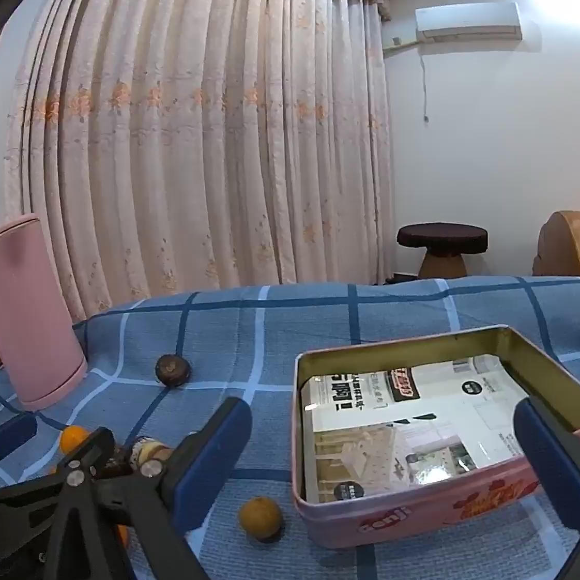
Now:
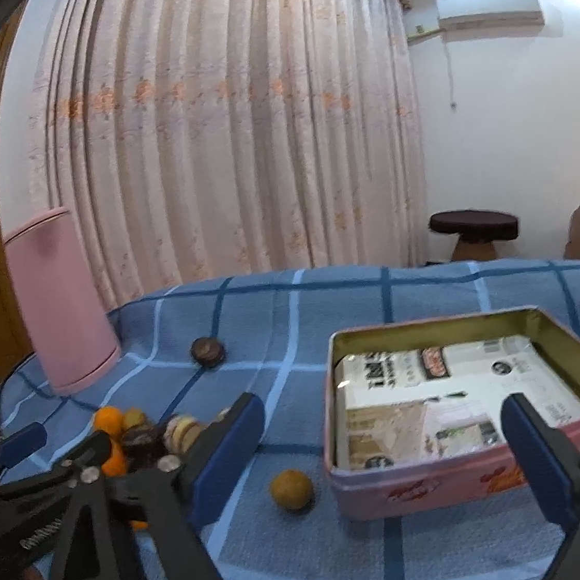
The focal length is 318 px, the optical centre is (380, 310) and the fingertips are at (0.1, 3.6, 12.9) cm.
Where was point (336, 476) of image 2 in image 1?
[307, 505]
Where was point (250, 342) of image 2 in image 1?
[216, 360]
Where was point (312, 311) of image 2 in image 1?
[278, 329]
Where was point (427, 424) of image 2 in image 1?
[397, 448]
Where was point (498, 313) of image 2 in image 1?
[467, 332]
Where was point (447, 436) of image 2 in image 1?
[417, 460]
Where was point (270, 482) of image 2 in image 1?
[238, 509]
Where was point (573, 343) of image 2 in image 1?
[545, 361]
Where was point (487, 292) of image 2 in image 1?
[456, 311]
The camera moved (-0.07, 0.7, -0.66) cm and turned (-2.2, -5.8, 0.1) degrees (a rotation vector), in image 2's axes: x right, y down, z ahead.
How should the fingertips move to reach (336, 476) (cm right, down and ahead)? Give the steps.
Match in image 1: (307, 505)
Lens distortion: too large to triangulate
Depth: about 13.9 cm
Right of the camera: about -2.2 cm
Down from the camera: about 8.1 cm
From the fingertips = (right, down, depth) - fingertips = (-2.2, 8.1, 13.9) - (0.1, 3.6, 12.9) = (-2.3, 4.5, 1.0) cm
Between the fingers? no
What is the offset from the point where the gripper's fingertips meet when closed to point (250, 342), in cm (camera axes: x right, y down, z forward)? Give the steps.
Match in image 1: (216, 360)
Lens distortion: too large to triangulate
Depth: about 33.2 cm
Right of the camera: about -14.5 cm
Down from the camera: about 3.6 cm
From the fingertips = (right, down, depth) - fingertips = (-14.5, 3.6, 33.2) - (0.1, 3.6, 12.9) = (-14.6, 0.0, 20.3) cm
Between the fingers? no
